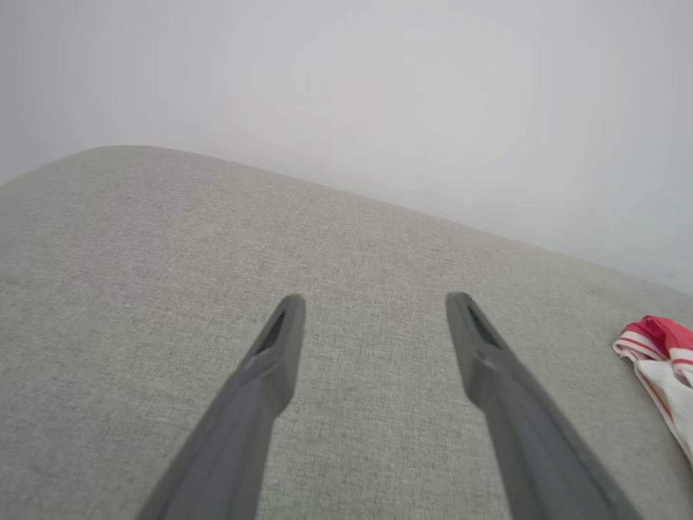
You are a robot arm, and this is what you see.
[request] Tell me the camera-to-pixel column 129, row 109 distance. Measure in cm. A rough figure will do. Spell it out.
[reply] Fifty-five centimetres
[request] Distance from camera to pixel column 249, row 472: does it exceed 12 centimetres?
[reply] No
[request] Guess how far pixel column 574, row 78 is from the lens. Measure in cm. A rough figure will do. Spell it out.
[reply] Forty-six centimetres
